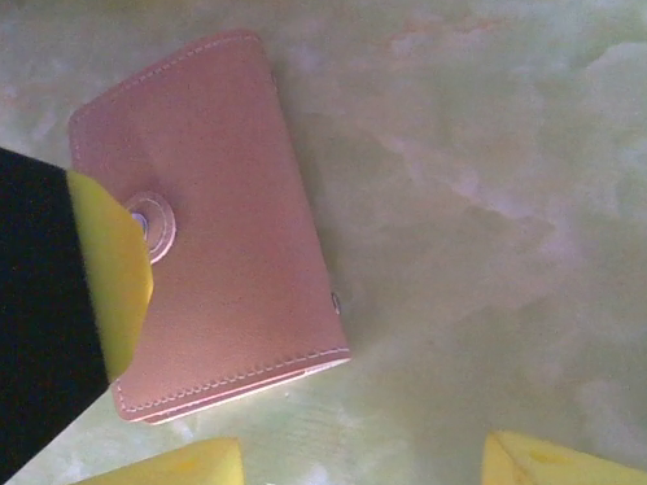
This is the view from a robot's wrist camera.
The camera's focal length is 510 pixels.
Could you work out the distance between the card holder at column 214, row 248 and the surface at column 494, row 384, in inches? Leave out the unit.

3.4

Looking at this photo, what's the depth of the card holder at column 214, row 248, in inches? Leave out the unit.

5.7

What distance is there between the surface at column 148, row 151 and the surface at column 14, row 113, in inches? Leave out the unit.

3.5

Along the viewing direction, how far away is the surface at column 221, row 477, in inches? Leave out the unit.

3.2

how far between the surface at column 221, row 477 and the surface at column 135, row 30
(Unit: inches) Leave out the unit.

6.8

